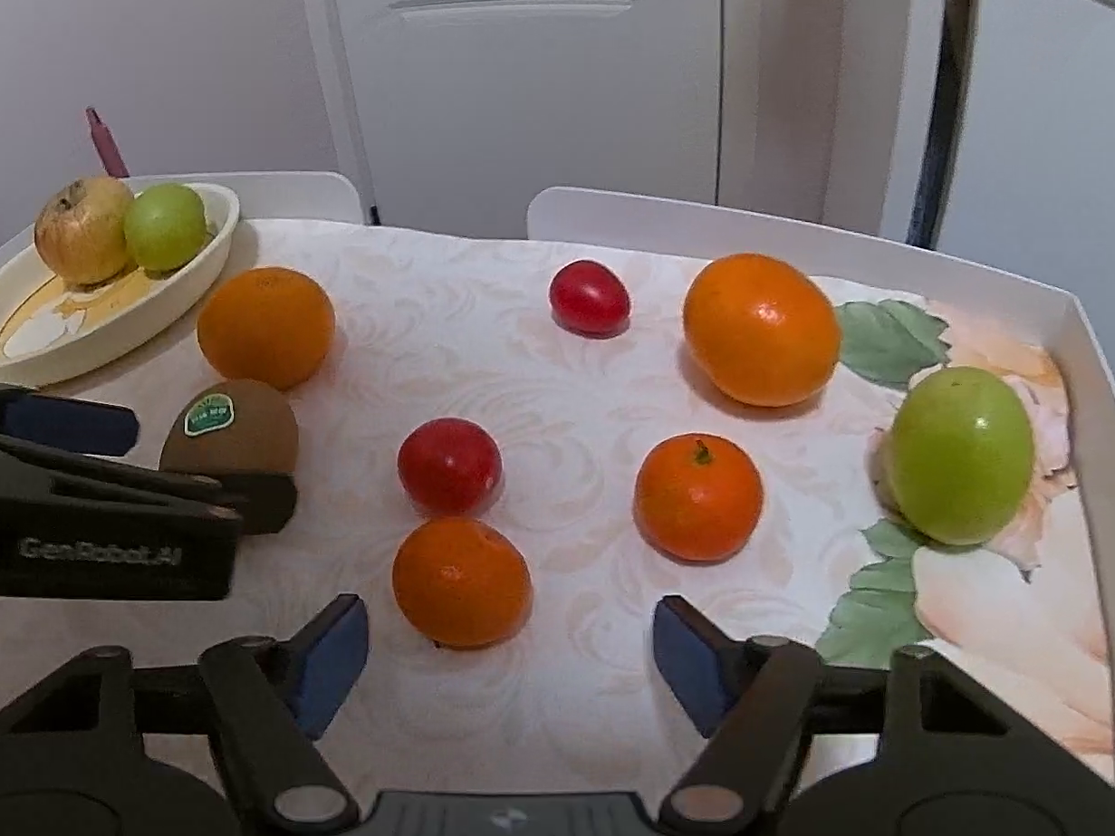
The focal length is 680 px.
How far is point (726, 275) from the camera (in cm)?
22.5
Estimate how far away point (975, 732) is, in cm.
6.6
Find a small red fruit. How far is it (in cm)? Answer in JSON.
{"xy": [449, 461], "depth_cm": 20.4}
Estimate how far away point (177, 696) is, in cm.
8.1
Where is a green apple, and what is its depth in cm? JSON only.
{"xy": [962, 445], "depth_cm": 16.4}
